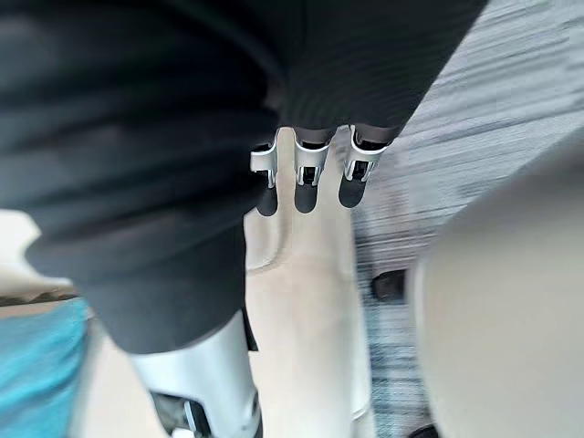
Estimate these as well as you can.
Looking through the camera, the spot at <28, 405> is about 10.1 in away.
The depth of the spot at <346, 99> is 3.0 in.
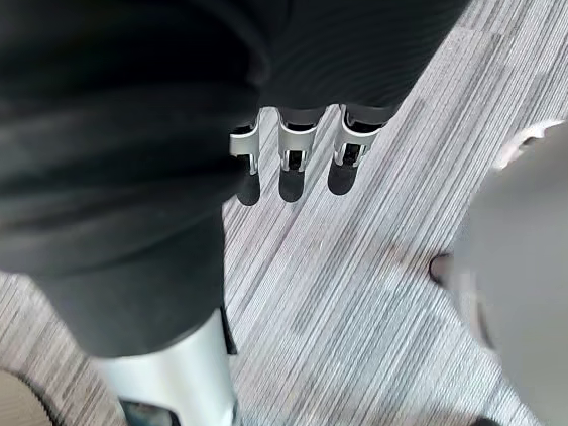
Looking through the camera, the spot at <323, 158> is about 24.3 in away.
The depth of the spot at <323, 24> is 2.6 in.
